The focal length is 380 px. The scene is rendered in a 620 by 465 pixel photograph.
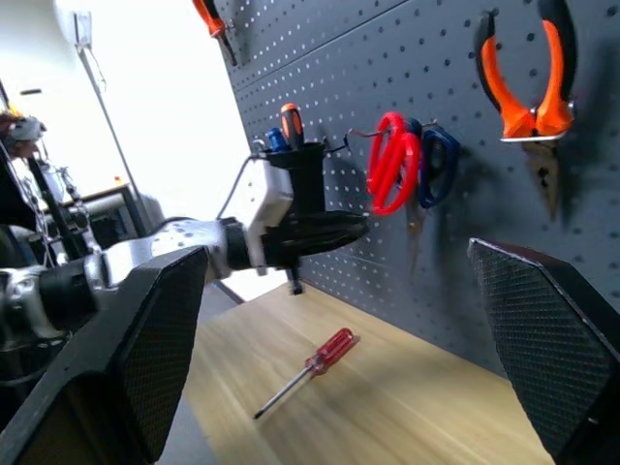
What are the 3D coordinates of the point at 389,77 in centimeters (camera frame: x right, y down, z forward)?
(8.5, -15.5, 38.2)

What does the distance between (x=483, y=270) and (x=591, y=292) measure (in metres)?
0.029

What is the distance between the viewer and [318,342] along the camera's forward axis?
1.871ft

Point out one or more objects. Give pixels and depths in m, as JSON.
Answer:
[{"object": "translucent dark red plastic-handled screwdriver", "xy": [308, 368], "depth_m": 0.500}]

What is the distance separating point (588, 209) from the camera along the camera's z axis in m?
0.273

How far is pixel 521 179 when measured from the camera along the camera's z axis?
1.002 ft

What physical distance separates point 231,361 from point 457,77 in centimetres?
49.5

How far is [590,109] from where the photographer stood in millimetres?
250

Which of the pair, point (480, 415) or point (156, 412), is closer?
point (156, 412)

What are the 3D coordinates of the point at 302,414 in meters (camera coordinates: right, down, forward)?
(-0.002, 0.213, 0.448)

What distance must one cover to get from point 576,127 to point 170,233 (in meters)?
0.341

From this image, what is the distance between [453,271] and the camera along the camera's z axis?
1.339ft

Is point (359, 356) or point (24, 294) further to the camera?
point (359, 356)

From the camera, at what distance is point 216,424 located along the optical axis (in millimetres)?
474

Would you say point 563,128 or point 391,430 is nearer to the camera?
point 563,128

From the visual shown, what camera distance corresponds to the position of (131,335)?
0.209 feet

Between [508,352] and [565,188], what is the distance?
25.1 cm

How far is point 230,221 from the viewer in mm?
373
